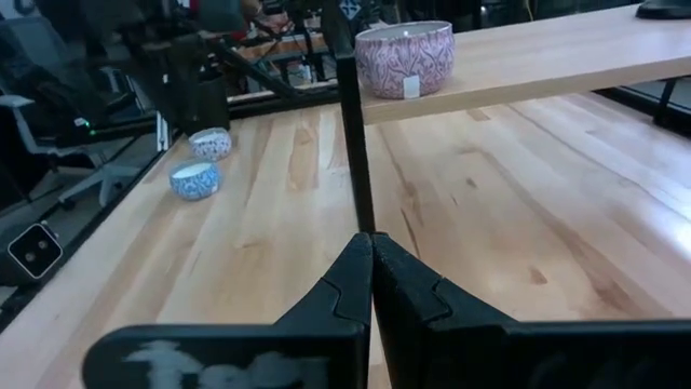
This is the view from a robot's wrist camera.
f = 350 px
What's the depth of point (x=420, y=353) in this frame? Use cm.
6.5 cm.
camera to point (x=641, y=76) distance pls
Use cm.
21.5 cm.
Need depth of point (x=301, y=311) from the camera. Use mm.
62 mm.
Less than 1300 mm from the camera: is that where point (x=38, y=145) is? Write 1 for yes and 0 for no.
0
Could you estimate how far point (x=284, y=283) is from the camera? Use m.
0.304 m.
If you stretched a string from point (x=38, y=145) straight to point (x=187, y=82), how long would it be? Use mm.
2202 mm.
